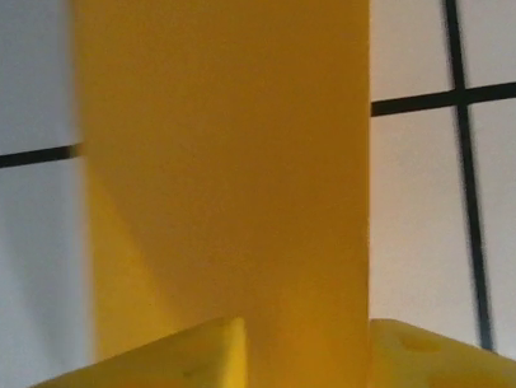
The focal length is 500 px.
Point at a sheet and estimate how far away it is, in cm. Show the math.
Location: (223, 104)
Opposite edges: (85, 155), (369, 155)
Size in the image = 369 - 85 = 284 px
Real size ≈ 8.0 cm
Depth = focal length · real size / size in the image = 500 · 8.0 / 284 = 14.1 cm
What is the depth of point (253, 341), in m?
0.143
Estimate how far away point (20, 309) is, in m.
0.159
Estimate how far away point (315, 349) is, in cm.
13.9
